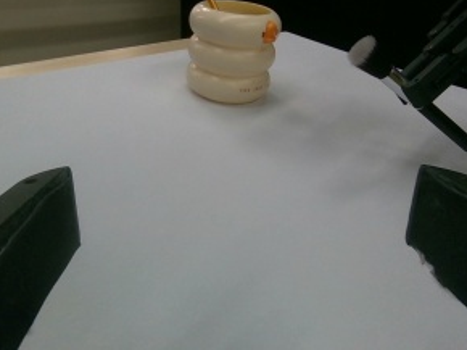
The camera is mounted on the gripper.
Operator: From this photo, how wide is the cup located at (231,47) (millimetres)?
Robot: 93 mm.
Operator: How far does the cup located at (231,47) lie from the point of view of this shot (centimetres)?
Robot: 36.4 cm.
